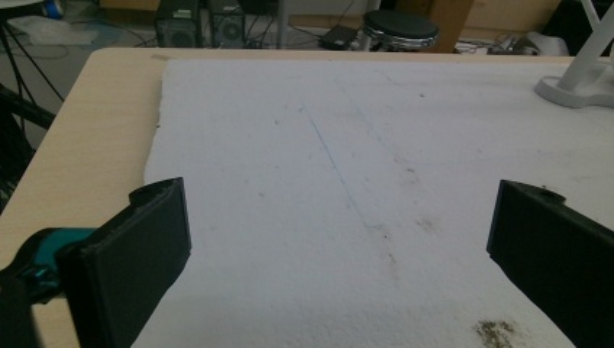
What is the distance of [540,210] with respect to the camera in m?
0.077

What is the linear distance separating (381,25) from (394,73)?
3.369ft

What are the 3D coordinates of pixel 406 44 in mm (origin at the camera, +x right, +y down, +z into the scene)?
(392, -515, 1241)

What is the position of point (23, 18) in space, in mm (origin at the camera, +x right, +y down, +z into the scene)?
(-1842, -1014, 2036)

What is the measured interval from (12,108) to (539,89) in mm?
1164

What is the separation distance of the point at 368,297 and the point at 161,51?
40.3cm

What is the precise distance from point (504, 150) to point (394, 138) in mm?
109

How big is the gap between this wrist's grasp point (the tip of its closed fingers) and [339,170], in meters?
0.136

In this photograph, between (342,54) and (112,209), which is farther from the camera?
(342,54)

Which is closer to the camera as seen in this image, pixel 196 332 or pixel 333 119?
pixel 196 332

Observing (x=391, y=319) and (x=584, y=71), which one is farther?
(x=584, y=71)

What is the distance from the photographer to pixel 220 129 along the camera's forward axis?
0.270m

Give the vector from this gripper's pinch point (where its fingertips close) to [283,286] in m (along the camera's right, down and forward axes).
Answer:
(-0.023, 0.054, 0.058)

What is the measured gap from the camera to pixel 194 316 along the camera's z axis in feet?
0.505

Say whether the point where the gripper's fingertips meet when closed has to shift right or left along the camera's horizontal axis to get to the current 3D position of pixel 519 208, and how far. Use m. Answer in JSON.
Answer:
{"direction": "right", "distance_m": 0.048}

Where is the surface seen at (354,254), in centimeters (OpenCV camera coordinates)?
(2.9, 4.9, 19.2)

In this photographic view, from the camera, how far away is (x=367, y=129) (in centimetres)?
29.7

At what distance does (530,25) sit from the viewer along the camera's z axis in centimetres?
245.6

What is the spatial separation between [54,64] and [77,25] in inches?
23.49

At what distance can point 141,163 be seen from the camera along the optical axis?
256 millimetres

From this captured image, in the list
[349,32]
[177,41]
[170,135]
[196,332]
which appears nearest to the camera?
[196,332]

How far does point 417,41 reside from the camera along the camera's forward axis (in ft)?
4.059

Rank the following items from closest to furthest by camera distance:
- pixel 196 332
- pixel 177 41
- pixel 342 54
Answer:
pixel 196 332 < pixel 342 54 < pixel 177 41

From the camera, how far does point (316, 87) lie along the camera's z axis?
347mm

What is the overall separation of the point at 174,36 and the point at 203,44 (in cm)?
21.6

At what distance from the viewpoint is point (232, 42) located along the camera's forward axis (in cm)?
160.1

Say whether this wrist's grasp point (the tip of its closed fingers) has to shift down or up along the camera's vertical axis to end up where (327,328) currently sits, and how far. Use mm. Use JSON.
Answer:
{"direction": "down", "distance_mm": 70}
